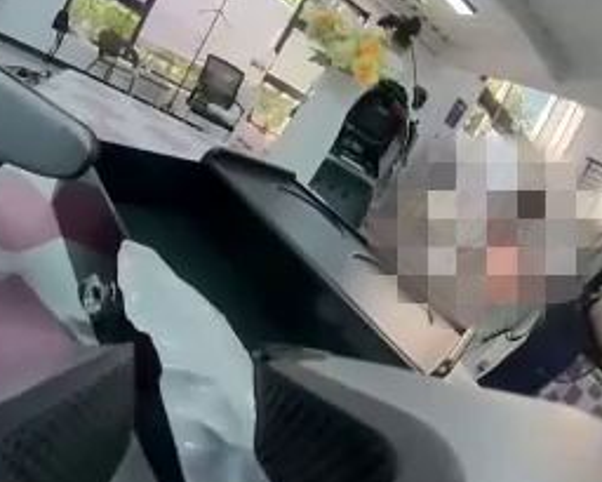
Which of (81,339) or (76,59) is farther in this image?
(76,59)

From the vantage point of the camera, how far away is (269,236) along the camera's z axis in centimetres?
26.1

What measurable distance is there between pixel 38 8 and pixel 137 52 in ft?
4.470

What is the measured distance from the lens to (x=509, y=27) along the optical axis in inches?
131.32

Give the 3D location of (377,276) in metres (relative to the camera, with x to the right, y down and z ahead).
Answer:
(0.062, 0.029, 0.302)

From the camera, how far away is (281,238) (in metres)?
0.256

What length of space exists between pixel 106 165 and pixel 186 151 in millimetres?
300

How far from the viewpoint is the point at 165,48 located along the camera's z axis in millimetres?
3606

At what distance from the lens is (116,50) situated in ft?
9.455

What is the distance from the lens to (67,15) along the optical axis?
284.0 centimetres

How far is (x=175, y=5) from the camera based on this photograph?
3.377 metres

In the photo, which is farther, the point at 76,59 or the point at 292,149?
the point at 76,59

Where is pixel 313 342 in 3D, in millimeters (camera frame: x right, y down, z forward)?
(10, 66, 239)

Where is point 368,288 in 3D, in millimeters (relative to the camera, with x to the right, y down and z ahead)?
(48, 34, 264)

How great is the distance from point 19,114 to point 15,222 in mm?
125

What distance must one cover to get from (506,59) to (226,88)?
11.334 ft

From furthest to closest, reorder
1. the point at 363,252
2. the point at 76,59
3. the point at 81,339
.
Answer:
the point at 76,59, the point at 363,252, the point at 81,339

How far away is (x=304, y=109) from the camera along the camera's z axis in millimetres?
606

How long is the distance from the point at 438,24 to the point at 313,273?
5292mm

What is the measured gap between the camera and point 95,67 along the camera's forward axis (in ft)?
10.121

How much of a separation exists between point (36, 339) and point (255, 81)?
169.74 inches

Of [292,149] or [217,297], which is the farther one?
[292,149]

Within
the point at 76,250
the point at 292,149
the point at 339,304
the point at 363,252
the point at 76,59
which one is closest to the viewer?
the point at 76,250
